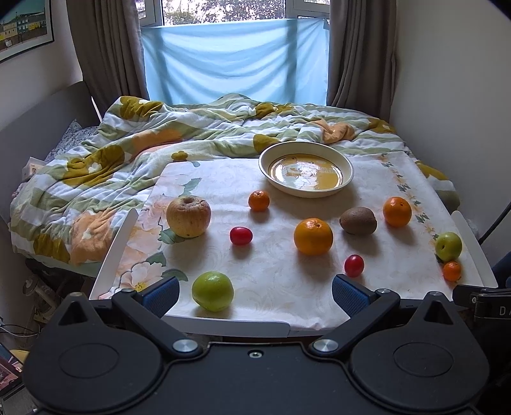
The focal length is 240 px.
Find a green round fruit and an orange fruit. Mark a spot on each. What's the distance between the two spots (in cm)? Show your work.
Green round fruit: pixel (211, 289), depth ≈ 26.7 cm
Orange fruit: pixel (313, 237), depth ≈ 32.2 cm
Difference across the image ≈ 14.2 cm
Depth difference = 32.2 - 26.7 = 5.5 cm
Straight-line distance = √(difference across the image² + depth difference²) = √(14.2² + 5.5²) = 15.2 cm
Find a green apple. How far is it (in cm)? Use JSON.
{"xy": [447, 245], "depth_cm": 29.9}
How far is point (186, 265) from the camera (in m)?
0.34
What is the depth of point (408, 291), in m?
0.29
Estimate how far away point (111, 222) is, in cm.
67.6
